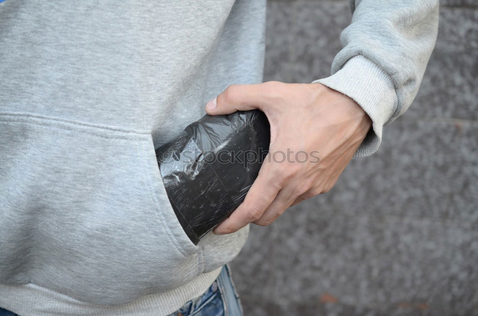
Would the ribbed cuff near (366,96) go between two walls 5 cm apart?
No.
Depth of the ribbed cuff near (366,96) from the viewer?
49.2 cm from the camera.
